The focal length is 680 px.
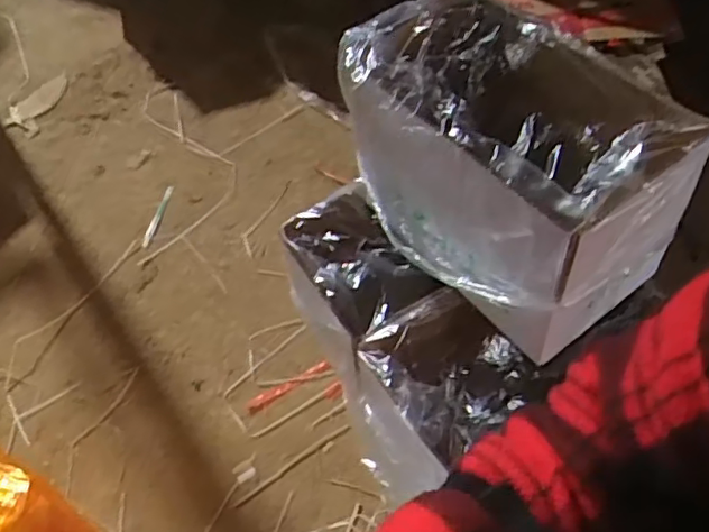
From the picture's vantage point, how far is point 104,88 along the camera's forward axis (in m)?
2.527

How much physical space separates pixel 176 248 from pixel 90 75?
0.946 m

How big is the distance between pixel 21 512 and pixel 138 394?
57.0cm

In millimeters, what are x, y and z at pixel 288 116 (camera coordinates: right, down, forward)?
(-221, -504, 2295)

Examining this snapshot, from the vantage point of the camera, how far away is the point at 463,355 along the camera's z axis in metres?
1.030

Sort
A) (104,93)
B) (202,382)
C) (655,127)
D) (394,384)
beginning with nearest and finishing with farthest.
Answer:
(655,127) → (394,384) → (202,382) → (104,93)

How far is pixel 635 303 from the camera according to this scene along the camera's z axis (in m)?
1.048

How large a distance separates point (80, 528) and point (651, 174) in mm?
1228

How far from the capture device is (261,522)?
1482mm

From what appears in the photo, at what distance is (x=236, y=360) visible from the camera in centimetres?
167.9

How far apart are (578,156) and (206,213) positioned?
4.200 ft

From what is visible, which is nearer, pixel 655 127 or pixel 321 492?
pixel 655 127

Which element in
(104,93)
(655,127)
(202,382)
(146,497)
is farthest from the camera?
(104,93)

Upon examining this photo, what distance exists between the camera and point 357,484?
1.508 m

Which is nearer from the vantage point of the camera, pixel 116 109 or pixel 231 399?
pixel 231 399

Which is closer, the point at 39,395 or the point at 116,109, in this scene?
the point at 39,395

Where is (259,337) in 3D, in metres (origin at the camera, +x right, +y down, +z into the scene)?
(-0.239, 0.180, 1.731)

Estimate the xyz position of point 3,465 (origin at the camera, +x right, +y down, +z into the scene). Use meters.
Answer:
(-0.556, 0.316, 1.095)

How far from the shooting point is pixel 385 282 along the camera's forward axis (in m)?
1.084

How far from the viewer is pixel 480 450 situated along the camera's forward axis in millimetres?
374

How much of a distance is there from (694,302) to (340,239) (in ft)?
2.725

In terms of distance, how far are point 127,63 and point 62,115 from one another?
0.320 metres

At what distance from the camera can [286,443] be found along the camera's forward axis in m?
1.574
